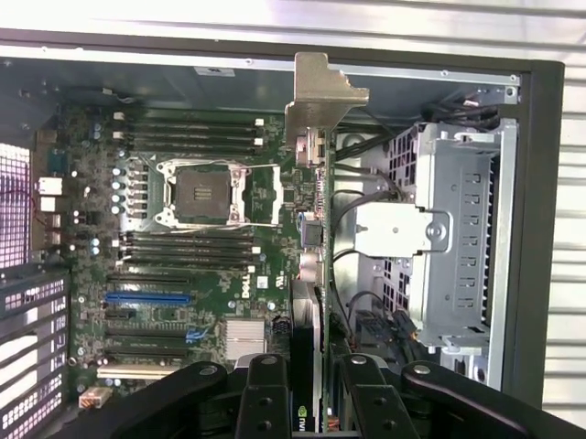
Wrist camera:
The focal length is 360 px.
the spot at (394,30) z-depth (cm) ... 42
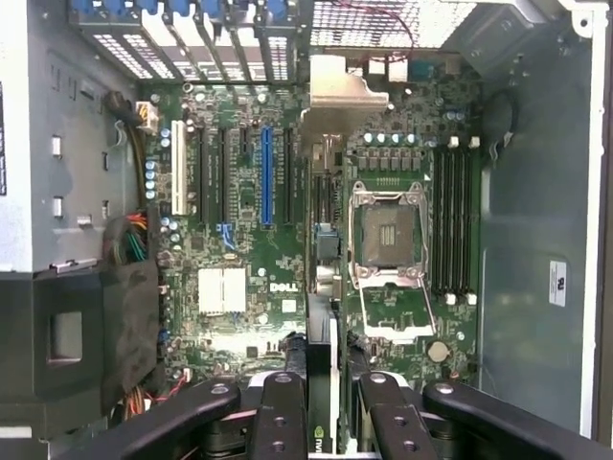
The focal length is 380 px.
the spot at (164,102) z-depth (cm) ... 35
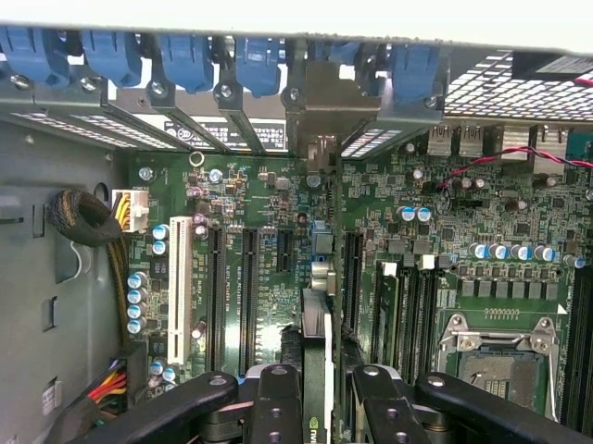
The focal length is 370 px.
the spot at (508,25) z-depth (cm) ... 7
